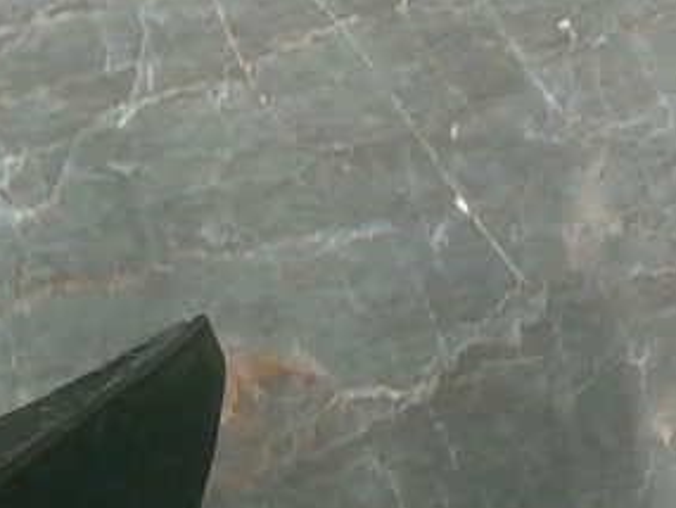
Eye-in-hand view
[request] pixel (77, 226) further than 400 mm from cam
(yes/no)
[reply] no
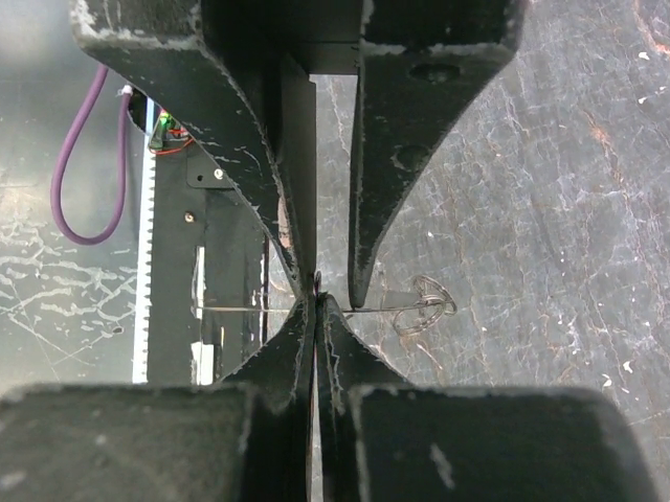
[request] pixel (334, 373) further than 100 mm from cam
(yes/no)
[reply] no
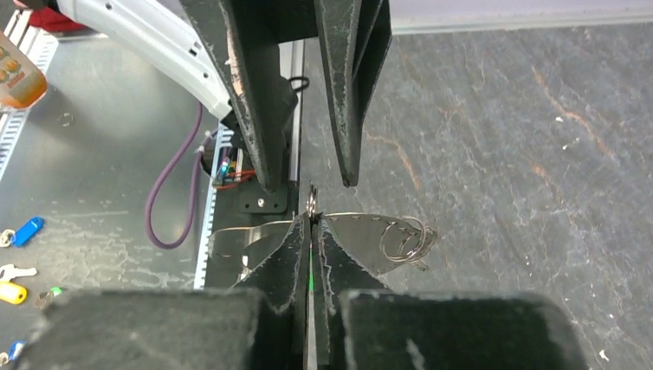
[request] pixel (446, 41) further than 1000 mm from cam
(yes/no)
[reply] no
